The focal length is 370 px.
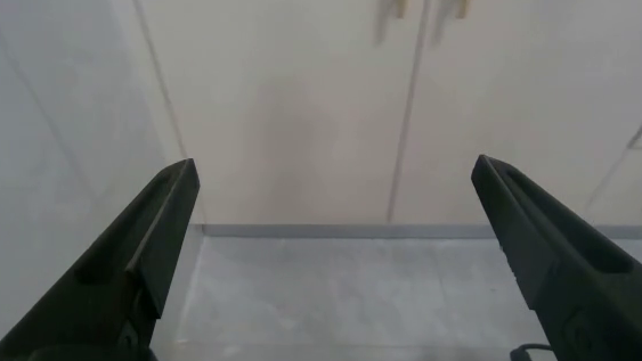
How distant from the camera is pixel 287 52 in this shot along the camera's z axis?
542 millimetres

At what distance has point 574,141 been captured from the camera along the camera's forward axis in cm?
67.0

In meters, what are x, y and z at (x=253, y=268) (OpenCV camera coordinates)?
(-0.154, 0.199, 0.829)

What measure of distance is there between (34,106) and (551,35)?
26.00 inches

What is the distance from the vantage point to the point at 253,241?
2.888 feet

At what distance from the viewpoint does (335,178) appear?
0.704m

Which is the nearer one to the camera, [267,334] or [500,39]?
[500,39]

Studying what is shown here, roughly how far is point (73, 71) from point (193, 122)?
21.2 cm

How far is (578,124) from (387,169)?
0.335 metres

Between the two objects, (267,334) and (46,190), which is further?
(267,334)

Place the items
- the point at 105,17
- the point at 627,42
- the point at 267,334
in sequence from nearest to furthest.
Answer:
1. the point at 105,17
2. the point at 627,42
3. the point at 267,334

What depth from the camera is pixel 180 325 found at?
735 millimetres

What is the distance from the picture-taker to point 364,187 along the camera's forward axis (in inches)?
28.44

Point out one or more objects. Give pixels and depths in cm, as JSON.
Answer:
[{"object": "cabinet doors", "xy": [289, 90], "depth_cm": 58.1}]

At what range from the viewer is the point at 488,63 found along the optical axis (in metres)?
0.564

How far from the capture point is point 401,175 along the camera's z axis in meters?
0.707

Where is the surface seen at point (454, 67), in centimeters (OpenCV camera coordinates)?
(20.2, -17.2, 56.7)

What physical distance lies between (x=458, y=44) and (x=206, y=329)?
685 mm
